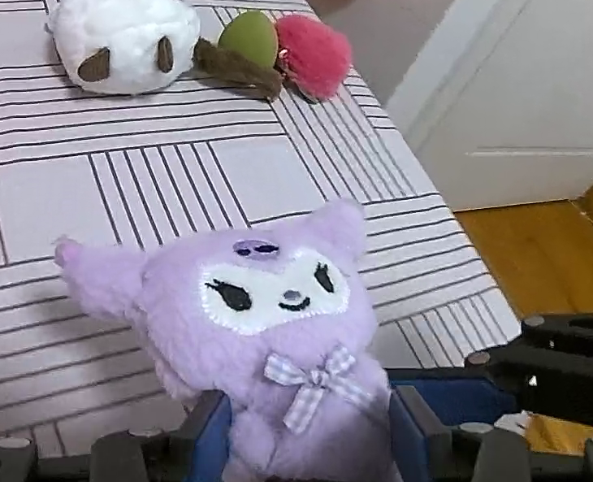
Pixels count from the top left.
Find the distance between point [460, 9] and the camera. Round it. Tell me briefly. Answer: 0.81 meters.
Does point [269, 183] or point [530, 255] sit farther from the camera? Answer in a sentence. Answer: Point [530, 255] is the more distant one.
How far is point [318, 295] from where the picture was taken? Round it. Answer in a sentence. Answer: It's about 0.17 meters away.
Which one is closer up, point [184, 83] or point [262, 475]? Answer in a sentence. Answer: The closer one is point [262, 475].
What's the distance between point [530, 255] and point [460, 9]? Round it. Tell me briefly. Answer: roughly 0.81 meters
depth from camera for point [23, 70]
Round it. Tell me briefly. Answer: Roughly 0.31 meters from the viewpoint.
